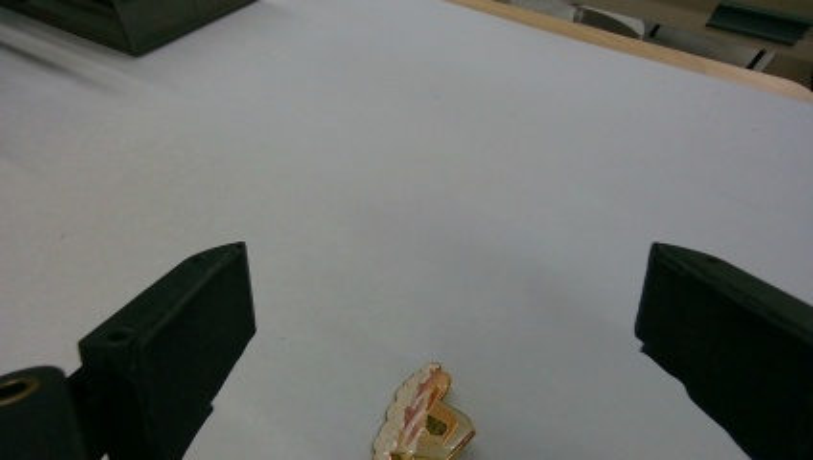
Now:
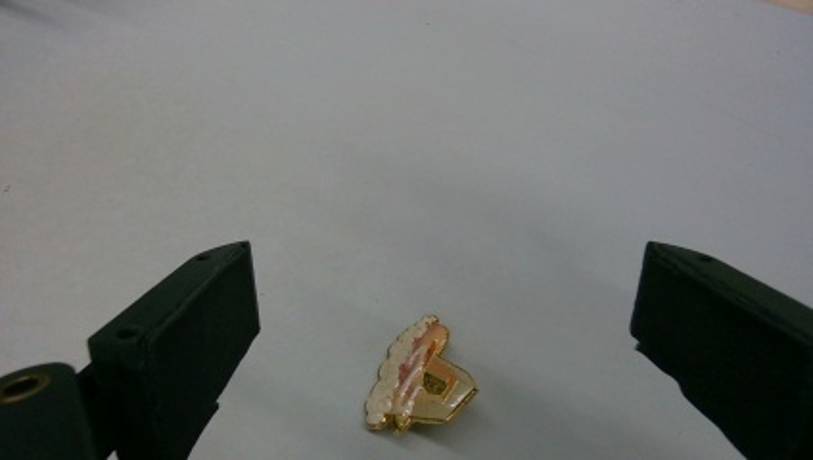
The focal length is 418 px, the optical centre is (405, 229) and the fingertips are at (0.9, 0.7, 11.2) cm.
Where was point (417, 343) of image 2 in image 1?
[421, 388]
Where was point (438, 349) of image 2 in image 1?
[440, 394]
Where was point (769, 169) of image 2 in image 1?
[749, 237]
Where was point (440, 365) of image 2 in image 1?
[441, 408]
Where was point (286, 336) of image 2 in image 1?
[302, 378]
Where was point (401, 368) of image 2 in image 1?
[407, 411]
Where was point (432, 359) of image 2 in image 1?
[434, 403]
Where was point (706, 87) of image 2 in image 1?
[691, 159]
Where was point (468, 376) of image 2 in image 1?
[467, 420]
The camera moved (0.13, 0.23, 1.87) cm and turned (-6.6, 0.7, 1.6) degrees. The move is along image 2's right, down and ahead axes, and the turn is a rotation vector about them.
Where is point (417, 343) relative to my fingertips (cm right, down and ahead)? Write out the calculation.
In image 1: (421, 388)
Lens distortion: small
Corrected for the turn = (421, 388) rotated by (6.6, -0.7, -1.6) degrees = (419, 335)
Shift in y = 335 − 343 = -8 px, too small to triangulate
Estimated depth ≈ 13.0 cm
Right of the camera = (x − centre x) × depth / focal length = (417 − 405) × 13.0 / 418 = 0.4 cm
Down from the camera = (y − centre y) × depth / focal length = (343 − 229) × 13.0 / 418 = 3.5 cm
From the fingertips = (right, down, depth) − fingertips = (0.4, 3.5, 13.0) − (0.9, 0.7, 11.2) = (-0.5, 2.8, 1.8) cm
Between the fingers? no
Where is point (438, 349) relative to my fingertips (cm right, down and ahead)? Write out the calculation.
In image 1: (440, 394)
Lens distortion: small
Corrected for the turn = (440, 394) rotated by (6.6, -0.7, -1.6) degrees = (437, 340)
Shift in y = 340 − 349 = -9 px, too small to triangulate
Estimated depth ≈ 12.7 cm
Right of the camera = (x − centre x) × depth / focal length = (438 − 405) × 12.7 / 418 = 1.0 cm
Down from the camera = (y − centre y) × depth / focal length = (349 − 229) × 12.7 / 418 = 3.6 cm
From the fingertips = (right, down, depth) − fingertips = (1.0, 3.6, 12.7) − (0.9, 0.7, 11.2) = (0.1, 2.9, 1.5) cm
Between the fingers? no
